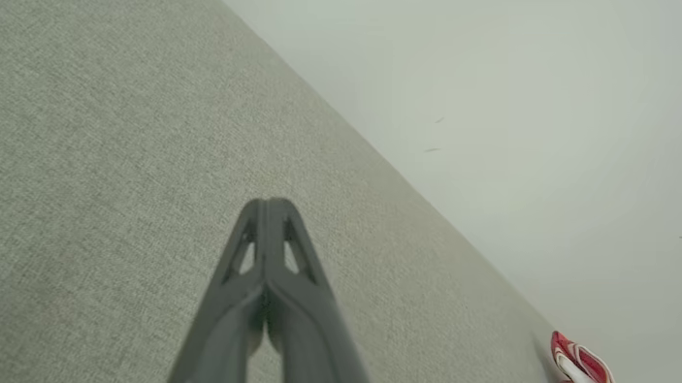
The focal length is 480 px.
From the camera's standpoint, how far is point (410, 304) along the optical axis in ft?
1.085

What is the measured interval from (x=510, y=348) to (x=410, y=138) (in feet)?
0.997

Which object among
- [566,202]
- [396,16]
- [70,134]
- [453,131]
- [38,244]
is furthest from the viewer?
[566,202]

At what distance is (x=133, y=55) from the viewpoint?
232mm

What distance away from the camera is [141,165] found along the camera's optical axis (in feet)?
0.653

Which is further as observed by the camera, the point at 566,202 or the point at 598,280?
the point at 598,280

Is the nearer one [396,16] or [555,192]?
[396,16]

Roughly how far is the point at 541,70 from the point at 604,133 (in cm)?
13.5

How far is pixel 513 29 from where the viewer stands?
57.4 cm

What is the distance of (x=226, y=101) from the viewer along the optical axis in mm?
280

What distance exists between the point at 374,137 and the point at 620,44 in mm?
301

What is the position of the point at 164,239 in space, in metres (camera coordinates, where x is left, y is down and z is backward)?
(0.074, 0.021, -0.190)

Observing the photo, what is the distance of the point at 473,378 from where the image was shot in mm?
352

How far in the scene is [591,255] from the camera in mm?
807

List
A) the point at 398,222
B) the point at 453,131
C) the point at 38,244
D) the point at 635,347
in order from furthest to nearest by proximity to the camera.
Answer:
the point at 635,347 → the point at 453,131 → the point at 398,222 → the point at 38,244

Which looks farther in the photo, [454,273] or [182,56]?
[454,273]

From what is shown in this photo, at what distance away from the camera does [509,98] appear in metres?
0.629

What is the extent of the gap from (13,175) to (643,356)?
43.44 inches

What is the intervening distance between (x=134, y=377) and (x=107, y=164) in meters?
0.085

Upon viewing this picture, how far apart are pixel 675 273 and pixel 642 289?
0.053 meters

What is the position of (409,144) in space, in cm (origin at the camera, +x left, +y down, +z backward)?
(-9.0, -6.4, -67.1)

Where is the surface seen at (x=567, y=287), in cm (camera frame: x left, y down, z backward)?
(-36.4, 15.6, -85.4)

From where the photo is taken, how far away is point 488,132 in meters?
0.659
